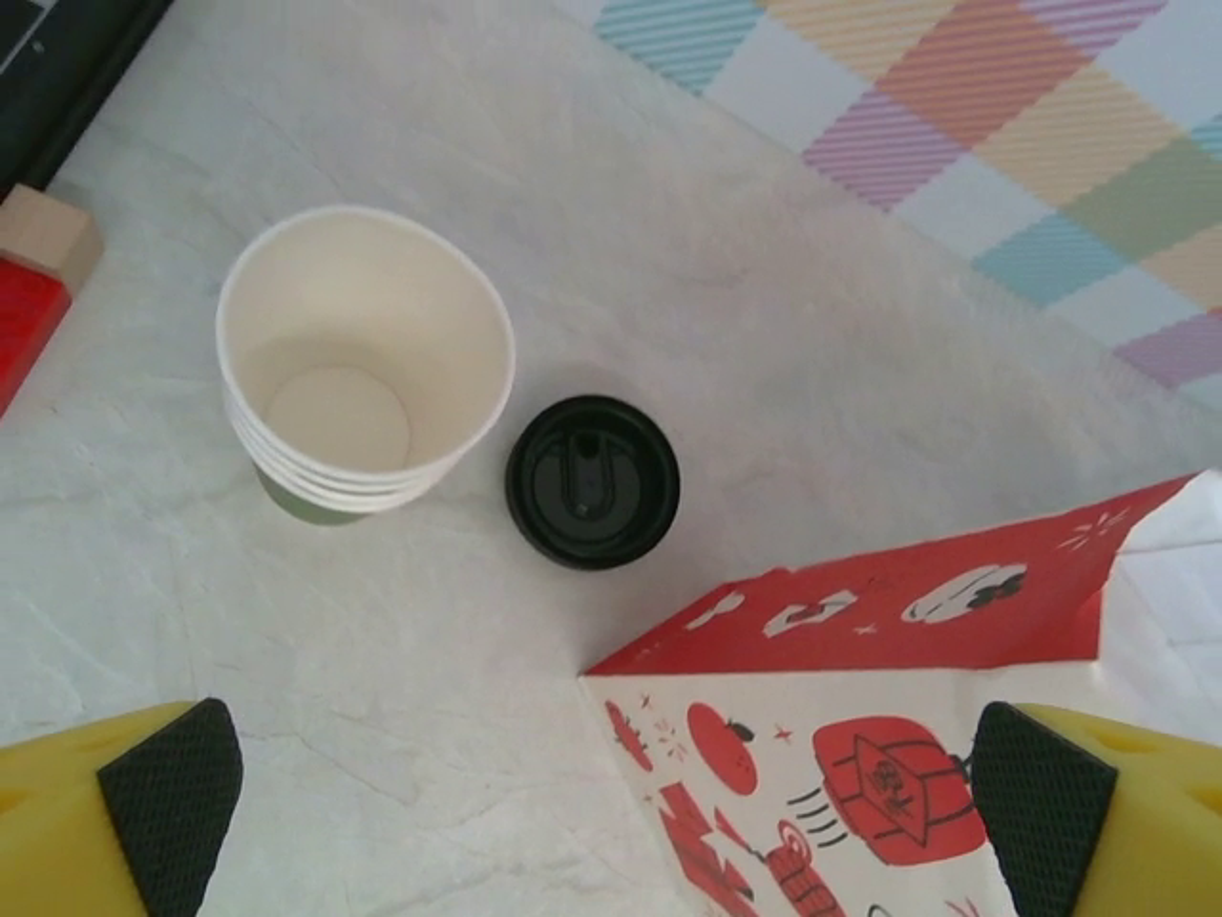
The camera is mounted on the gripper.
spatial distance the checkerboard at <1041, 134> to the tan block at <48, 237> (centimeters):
57.1
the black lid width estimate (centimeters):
9.0
